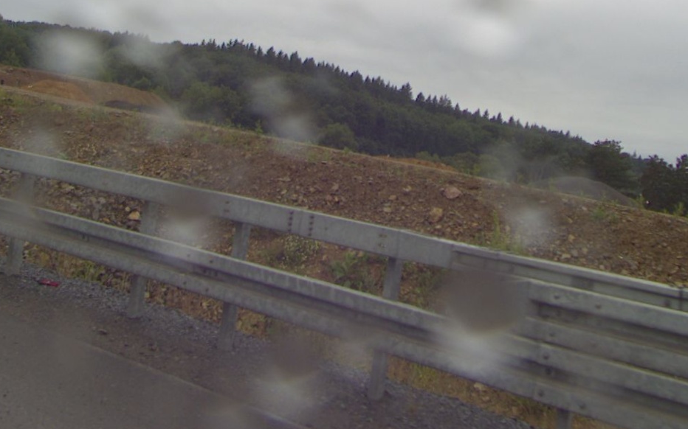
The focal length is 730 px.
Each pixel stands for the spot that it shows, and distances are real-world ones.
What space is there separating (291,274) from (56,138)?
8.20m

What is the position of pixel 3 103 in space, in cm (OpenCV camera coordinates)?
(-943, -296, 1983)

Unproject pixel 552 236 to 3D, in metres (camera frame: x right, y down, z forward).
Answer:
(3.32, 0.33, 11.75)

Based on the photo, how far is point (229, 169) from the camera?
14.6 m

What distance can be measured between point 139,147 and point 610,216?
32.8ft

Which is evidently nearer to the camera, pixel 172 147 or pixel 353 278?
pixel 353 278

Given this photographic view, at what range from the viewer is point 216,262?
1222 centimetres

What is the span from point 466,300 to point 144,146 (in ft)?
28.6

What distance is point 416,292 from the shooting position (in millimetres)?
11001

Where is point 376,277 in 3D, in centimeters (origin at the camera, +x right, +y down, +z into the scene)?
(44, 84, 1034)

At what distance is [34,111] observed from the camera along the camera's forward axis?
61.2ft

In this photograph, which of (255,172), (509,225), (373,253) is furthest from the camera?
(255,172)

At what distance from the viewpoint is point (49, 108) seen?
733 inches

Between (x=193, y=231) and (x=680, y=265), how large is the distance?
7840 mm

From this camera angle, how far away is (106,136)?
16.5 m

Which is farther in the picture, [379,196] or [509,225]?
[379,196]

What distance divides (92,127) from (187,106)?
2.30m

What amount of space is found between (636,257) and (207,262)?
6.74m

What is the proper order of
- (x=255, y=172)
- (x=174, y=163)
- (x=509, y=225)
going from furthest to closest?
(x=174, y=163), (x=255, y=172), (x=509, y=225)

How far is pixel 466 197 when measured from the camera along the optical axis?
12849 mm

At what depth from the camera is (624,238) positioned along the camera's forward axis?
11.4 m

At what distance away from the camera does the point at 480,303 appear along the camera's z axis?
35.7 feet

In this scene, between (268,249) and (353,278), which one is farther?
(268,249)
